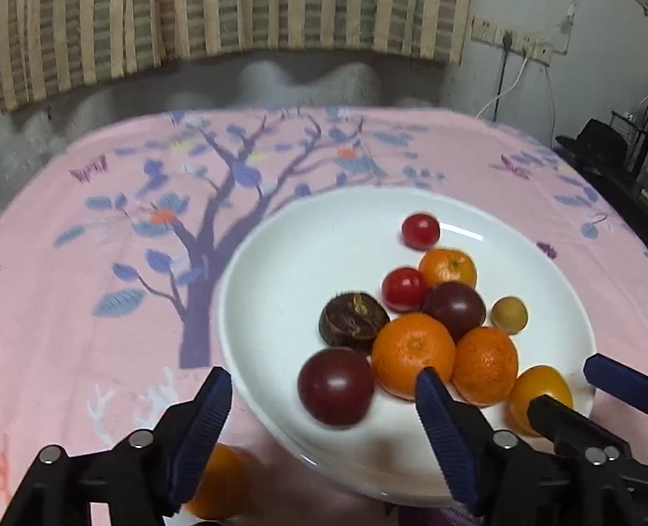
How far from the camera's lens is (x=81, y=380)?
0.17m

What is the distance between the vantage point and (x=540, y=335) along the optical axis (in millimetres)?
209

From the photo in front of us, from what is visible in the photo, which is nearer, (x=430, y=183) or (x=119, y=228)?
(x=119, y=228)

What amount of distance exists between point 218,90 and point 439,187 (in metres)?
0.77

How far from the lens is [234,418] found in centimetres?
16.6

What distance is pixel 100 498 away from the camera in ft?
0.17

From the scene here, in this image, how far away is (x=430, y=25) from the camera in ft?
2.27

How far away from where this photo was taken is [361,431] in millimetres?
160

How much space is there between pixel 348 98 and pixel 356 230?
0.80 m

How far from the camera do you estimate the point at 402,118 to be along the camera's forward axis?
53.9 cm

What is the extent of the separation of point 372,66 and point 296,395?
96.6 cm

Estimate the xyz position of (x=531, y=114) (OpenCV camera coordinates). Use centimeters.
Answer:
(74.3, -55.2, 95.3)

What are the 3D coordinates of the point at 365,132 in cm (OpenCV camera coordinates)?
(6.0, -19.1, 46.1)

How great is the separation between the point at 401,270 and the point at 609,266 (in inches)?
11.22

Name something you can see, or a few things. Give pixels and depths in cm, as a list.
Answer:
- pink cloth [55,313]: 20.4 cm

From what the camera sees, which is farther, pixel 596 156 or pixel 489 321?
pixel 596 156

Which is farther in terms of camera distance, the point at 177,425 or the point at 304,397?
the point at 304,397

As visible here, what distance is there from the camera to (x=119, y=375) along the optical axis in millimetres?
178
